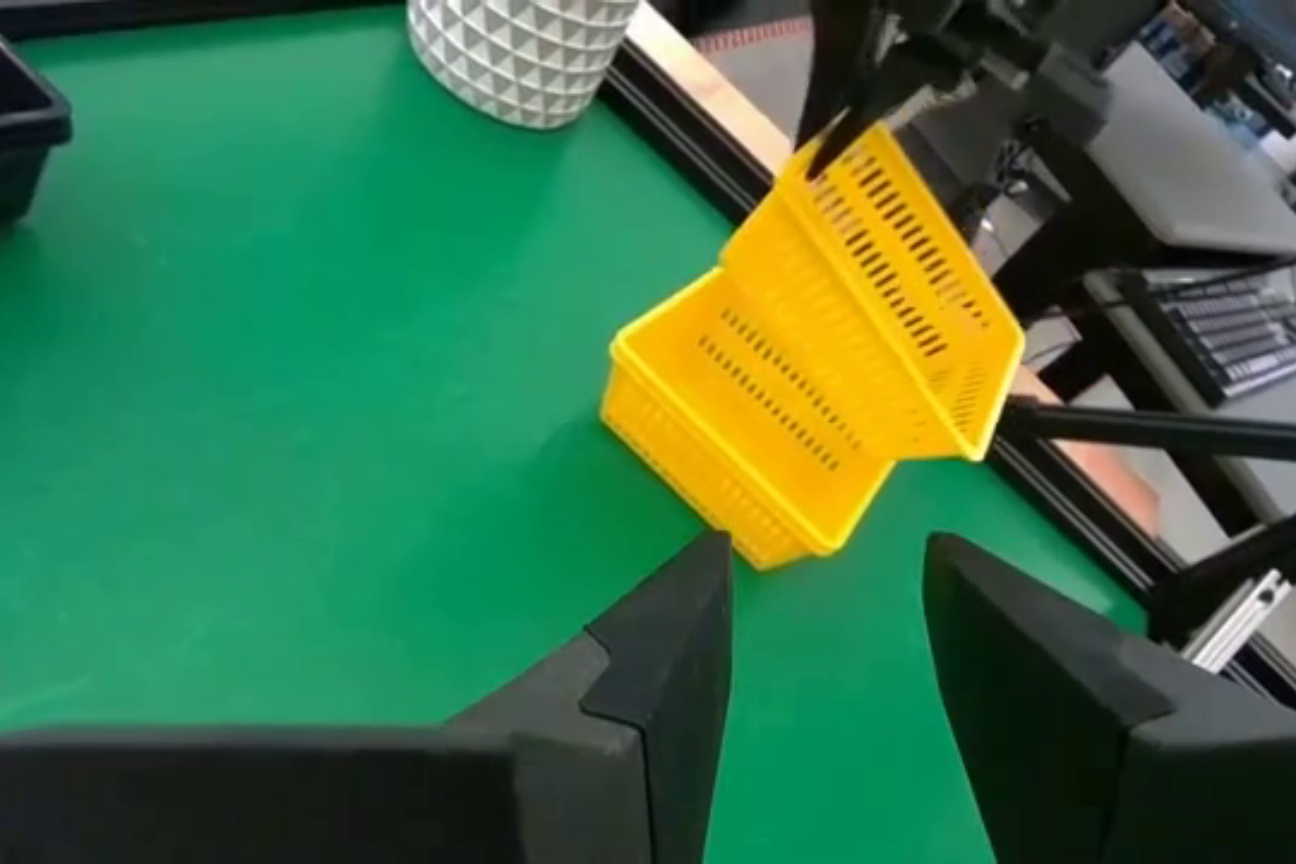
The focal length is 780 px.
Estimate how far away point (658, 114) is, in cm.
61.9
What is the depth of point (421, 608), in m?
0.329
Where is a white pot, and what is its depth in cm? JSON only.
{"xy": [517, 51], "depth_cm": 49.0}
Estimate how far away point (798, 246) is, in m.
0.349
